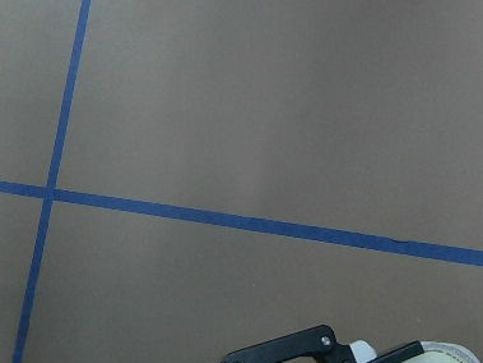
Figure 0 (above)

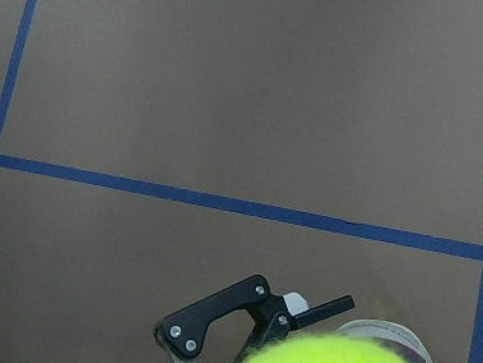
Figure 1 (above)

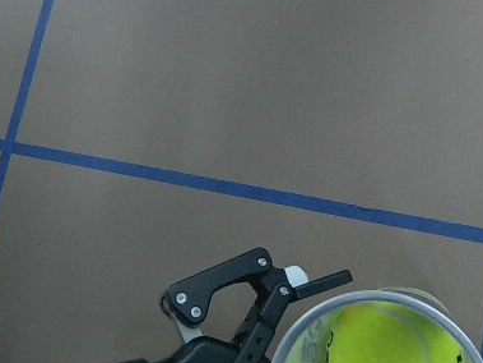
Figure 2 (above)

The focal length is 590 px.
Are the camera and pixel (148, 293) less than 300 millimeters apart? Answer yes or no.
no

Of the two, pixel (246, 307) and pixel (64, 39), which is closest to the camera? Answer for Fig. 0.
pixel (246, 307)

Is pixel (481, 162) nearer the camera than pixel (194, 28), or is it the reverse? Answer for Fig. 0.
pixel (481, 162)

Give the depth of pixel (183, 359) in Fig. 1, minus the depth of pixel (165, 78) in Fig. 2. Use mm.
-179 millimeters

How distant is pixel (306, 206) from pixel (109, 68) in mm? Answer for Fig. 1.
approximately 198 millimeters

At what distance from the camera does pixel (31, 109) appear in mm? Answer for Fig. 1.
approximately 498 millimeters

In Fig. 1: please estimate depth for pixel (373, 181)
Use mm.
approximately 408 millimeters

